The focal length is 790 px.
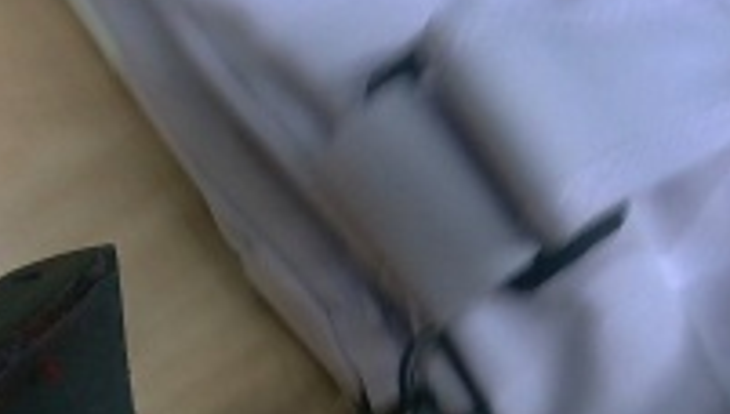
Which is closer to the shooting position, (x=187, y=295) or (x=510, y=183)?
(x=510, y=183)

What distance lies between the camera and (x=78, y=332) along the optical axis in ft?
0.272

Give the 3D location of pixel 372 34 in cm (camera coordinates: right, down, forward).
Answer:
(0.1, -2.3, 10.9)

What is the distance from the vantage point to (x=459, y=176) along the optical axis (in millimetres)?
94

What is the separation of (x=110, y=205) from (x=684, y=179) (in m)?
0.095

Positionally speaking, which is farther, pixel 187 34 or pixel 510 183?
pixel 187 34

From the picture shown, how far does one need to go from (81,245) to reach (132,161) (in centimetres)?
1.9

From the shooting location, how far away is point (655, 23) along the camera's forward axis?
0.358ft

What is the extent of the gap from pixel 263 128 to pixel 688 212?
60 mm

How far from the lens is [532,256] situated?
0.302 ft

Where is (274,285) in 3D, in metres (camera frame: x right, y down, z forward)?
(-0.014, 0.013, 0.127)

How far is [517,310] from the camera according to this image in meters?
0.095

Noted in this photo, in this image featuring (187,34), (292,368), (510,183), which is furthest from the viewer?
(292,368)

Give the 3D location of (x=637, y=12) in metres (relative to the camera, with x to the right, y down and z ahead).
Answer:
(0.038, -0.027, 0.110)

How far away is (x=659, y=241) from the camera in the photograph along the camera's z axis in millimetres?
101

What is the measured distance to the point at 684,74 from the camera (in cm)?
10.4

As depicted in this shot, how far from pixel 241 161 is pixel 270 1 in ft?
0.082

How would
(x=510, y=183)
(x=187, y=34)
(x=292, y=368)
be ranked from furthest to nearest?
(x=292, y=368), (x=187, y=34), (x=510, y=183)

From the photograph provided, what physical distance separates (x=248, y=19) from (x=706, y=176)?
66 mm

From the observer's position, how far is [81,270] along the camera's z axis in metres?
0.088

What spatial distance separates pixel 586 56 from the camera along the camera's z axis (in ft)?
0.327

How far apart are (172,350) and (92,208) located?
0.095 ft

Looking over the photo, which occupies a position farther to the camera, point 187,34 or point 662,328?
point 187,34
